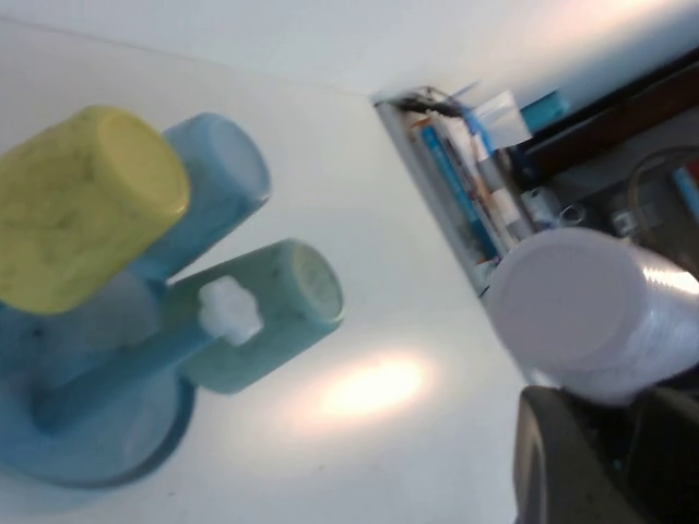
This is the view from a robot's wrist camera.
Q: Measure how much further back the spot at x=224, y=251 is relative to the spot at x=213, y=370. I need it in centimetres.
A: 22.5 centimetres
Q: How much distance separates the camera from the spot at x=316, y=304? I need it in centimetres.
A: 34.9 centimetres
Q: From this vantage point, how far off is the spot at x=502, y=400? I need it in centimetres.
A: 100.4 centimetres
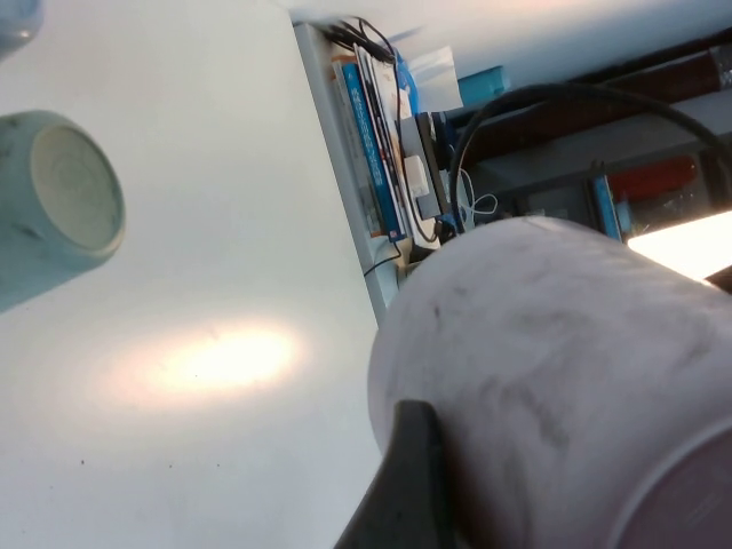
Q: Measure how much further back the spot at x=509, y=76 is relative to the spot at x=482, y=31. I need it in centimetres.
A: 62.8 centimetres
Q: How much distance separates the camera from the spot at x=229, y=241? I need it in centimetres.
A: 67.7 centimetres
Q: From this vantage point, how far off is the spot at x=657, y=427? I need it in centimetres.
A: 8.2 centimetres
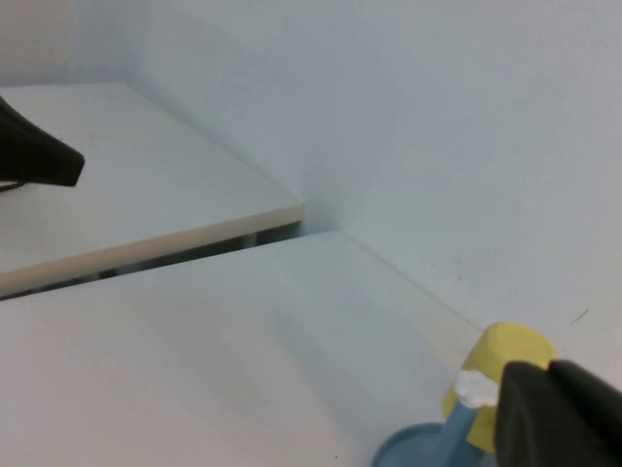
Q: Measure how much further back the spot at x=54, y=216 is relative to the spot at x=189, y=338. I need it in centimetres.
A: 13.5 centimetres
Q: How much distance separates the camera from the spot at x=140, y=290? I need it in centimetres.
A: 59.6 centimetres
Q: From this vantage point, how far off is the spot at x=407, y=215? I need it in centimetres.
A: 73.0 centimetres
